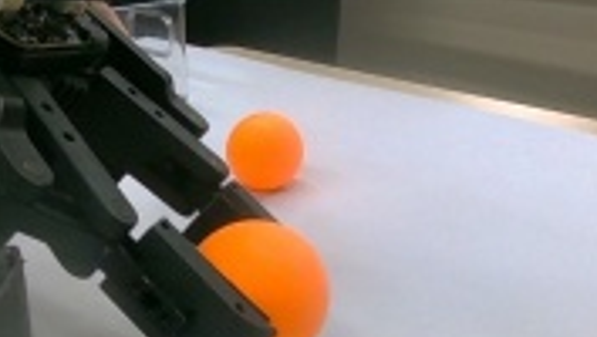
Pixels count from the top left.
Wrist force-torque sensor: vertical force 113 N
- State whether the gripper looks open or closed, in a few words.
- Partly open, around a ball.
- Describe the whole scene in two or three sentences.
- Dark gripper fingers reach in from the left over a white surface, with a bright orange ball at their tips. A second orange ball rests on the surface a little farther back. Behind them are a clear glass-like object at the upper left and a dark and greyish background.
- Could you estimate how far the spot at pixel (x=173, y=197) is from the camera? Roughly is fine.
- Roughly 0.23 m.
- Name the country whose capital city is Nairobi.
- Nairobi is the capital of Kenya.
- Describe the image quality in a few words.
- Soft, slightly blurry and low-resolution.
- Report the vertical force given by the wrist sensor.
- The wrist sensor gives a vertical force of 113 N.
